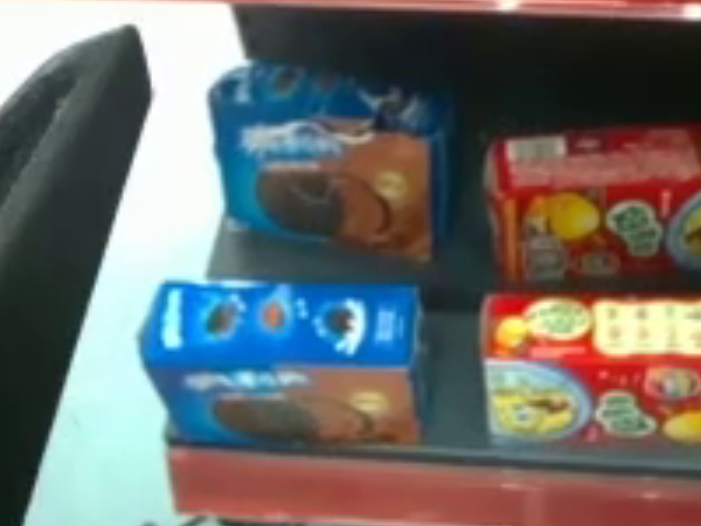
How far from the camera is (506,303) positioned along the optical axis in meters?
0.59

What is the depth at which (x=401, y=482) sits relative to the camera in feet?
2.06

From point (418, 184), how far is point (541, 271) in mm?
97

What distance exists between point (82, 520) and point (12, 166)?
109.8cm

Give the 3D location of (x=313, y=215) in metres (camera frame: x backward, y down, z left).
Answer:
(-0.647, -0.027, 0.018)

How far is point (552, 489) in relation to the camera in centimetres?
61.7

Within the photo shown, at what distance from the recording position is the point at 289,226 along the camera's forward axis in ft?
2.17

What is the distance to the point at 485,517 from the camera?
2.095ft

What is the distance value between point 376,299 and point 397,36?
0.14m

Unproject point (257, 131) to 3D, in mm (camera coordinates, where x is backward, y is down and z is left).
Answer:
(-596, -68, 45)

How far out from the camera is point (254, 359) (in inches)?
22.96

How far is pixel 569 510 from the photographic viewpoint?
2.051ft

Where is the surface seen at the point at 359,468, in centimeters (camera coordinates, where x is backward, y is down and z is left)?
(-62.7, 10.6, -0.7)

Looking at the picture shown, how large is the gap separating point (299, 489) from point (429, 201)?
0.17 meters

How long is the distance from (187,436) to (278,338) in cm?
8.9

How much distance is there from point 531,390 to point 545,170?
11.3cm

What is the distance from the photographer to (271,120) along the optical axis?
0.59 meters

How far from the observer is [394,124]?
1.898 feet
